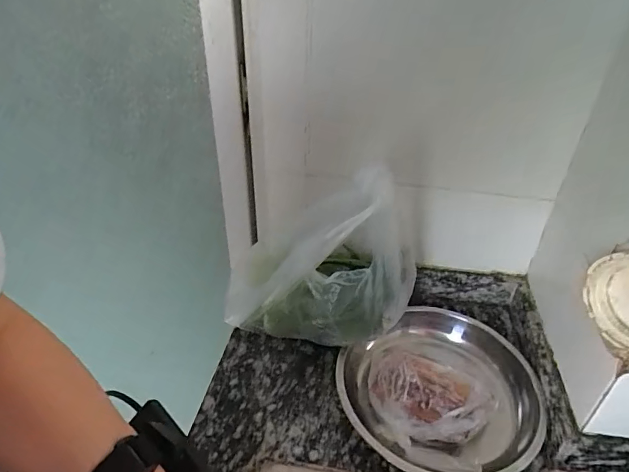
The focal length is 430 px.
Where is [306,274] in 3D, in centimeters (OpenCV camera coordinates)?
(-0.9, 4.7, 52.7)

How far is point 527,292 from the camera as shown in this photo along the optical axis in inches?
24.29

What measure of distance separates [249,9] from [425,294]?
1.536 ft

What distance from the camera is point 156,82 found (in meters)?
0.630

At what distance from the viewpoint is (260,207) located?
2.209 feet

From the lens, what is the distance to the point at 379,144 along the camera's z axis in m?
0.666

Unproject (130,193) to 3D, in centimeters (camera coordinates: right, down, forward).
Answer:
(-31.9, -7.3, 75.2)

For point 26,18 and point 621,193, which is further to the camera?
point 26,18

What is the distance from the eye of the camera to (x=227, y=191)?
0.692 metres

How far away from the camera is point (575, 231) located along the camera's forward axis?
561 mm

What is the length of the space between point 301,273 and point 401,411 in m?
0.192

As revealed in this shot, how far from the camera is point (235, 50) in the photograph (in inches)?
21.33

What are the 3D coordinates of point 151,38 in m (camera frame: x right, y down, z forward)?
(-0.223, -0.271, 0.596)

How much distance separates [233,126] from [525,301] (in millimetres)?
481

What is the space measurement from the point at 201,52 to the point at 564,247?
0.548 meters

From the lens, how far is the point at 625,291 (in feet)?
1.353

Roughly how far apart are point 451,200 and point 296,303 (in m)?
0.271

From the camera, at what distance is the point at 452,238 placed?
0.699 metres

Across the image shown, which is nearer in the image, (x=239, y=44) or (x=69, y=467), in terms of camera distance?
(x=69, y=467)

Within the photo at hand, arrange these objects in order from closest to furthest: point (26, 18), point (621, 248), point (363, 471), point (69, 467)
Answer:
point (69, 467)
point (621, 248)
point (363, 471)
point (26, 18)

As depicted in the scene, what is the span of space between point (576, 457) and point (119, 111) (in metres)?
0.751

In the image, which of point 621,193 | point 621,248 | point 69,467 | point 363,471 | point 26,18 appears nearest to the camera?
point 69,467

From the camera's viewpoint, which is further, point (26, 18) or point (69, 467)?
point (26, 18)
